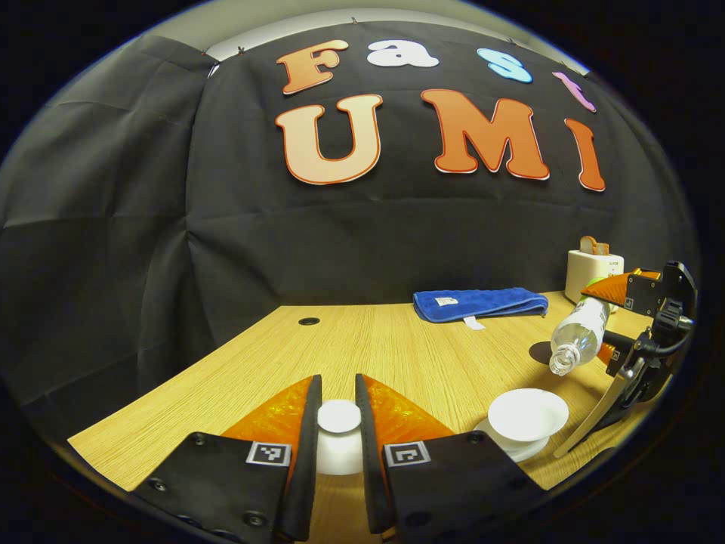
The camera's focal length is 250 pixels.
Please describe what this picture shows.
A fisheye view shows a gripper with orange and black fingers holding a white object above a wooden table, while a second gripper at the right holds a clear bottle near a white cup, with a blue cloth, a toaster and a black curtain bearing colorful letters behind.

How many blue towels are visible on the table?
There is one blue towel on the table.

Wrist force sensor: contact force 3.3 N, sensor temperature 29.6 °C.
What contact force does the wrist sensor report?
3.3 N.

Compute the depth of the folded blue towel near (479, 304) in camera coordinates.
~55.9 cm

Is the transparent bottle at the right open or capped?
Open, without a cap.

